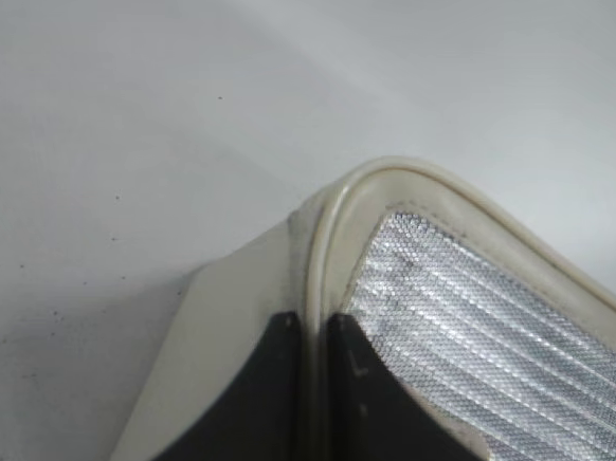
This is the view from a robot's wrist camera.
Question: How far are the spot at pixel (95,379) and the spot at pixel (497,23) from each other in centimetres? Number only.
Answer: 33.8

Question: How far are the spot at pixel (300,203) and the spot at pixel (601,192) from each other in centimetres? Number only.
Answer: 22.8

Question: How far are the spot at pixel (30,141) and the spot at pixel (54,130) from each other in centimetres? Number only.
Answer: 1.1

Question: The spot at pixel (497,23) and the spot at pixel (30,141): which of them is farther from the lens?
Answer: spot at pixel (497,23)

